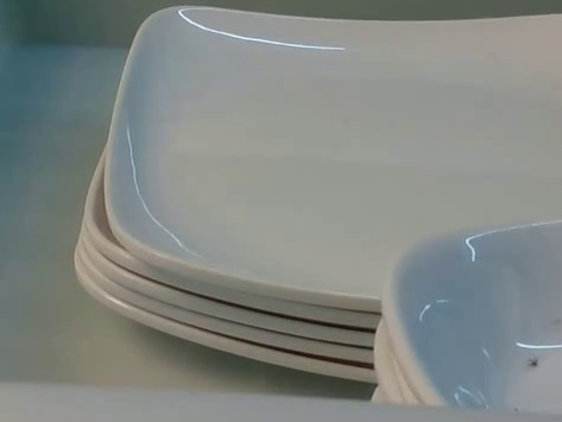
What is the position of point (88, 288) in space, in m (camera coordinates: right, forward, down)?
(-0.067, 0.372, 0.027)

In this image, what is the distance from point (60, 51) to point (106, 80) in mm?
47

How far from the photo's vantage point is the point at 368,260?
0.369 meters

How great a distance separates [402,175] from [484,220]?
42mm

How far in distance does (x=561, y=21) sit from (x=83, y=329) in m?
0.276

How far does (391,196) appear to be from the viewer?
16.12 inches

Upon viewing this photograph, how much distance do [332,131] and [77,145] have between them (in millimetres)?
135

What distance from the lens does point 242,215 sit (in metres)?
0.390

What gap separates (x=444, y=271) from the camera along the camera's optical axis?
0.274 metres

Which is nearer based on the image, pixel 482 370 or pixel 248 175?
pixel 482 370

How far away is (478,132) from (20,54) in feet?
0.911

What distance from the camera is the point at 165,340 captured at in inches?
15.22

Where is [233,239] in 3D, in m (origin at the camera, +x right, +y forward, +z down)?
(-0.017, 0.375, 0.010)

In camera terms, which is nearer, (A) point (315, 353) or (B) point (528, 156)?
(A) point (315, 353)

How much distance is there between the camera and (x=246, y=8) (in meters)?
0.598

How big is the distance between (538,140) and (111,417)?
34.7cm

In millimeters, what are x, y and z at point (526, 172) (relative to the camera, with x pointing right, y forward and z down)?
(97, 427, -15)

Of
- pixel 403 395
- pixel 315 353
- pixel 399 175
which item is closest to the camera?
pixel 403 395

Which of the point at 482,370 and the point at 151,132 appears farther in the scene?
the point at 151,132

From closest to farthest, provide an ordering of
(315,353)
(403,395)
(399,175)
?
(403,395) → (315,353) → (399,175)

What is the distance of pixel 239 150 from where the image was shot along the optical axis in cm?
43.1

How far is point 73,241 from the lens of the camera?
1.451ft

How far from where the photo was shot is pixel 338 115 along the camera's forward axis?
0.461 meters
